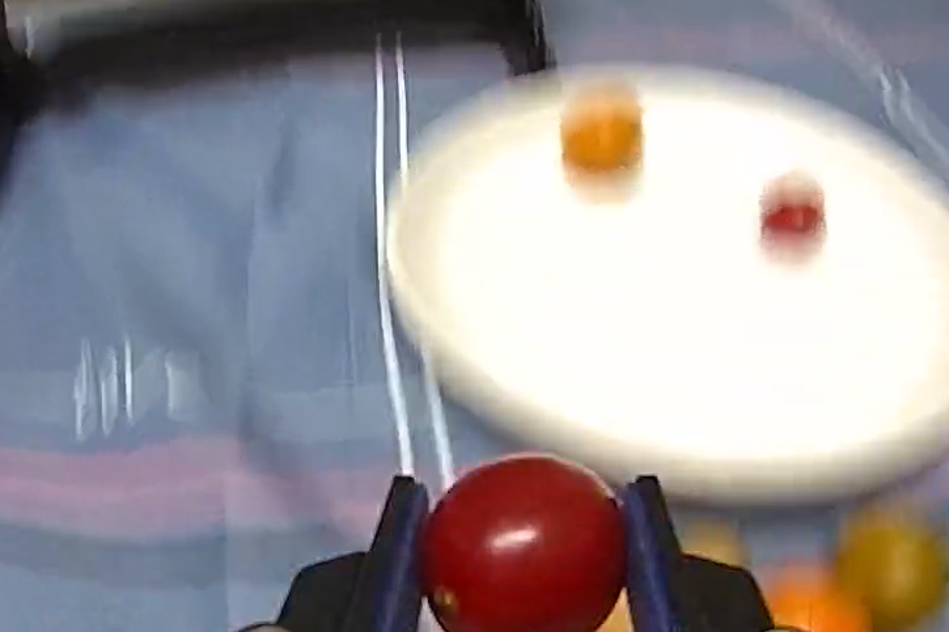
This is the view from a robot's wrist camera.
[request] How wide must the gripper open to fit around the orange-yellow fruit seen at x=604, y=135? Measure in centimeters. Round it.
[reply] I'd estimate 4 centimeters.
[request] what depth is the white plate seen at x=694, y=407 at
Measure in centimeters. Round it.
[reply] 28 centimeters.
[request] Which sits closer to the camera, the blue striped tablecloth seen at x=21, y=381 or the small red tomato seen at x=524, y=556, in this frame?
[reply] Should be the small red tomato.
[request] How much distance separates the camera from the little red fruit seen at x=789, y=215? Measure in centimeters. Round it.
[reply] That's 34 centimeters.
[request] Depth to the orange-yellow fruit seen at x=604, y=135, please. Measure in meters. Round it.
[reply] Its depth is about 0.38 meters.
